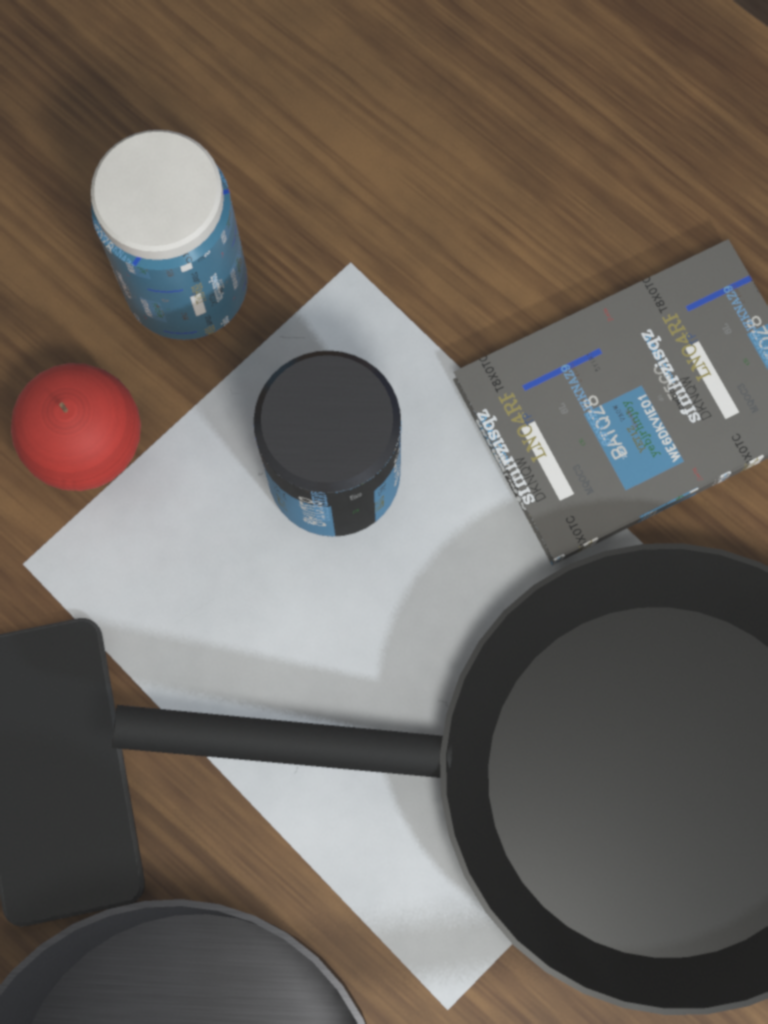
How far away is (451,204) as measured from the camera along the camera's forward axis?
40.14 inches

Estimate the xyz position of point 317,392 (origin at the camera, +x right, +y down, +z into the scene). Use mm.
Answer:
(-33, -60, 879)

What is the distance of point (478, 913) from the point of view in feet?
3.04

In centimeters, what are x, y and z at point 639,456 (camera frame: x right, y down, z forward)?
(14.1, -3.1, 96.9)

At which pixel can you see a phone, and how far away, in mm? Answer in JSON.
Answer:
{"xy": [62, 779], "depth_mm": 936}

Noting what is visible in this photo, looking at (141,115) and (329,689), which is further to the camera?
(141,115)

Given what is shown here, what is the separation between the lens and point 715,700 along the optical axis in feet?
3.11

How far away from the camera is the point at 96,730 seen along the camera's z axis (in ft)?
3.09

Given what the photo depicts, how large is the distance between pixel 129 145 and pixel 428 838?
39.3cm

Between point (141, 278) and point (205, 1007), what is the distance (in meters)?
0.38

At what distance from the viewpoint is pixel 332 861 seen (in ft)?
3.06

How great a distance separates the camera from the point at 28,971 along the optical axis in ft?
2.71

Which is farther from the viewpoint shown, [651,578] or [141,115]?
[141,115]

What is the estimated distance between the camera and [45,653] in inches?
37.48

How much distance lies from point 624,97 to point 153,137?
0.30 metres

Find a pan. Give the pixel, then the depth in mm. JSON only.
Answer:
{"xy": [589, 773], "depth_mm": 940}

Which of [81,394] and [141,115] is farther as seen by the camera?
[141,115]

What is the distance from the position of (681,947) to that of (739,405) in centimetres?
29.5

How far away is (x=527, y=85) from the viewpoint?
40.81 inches
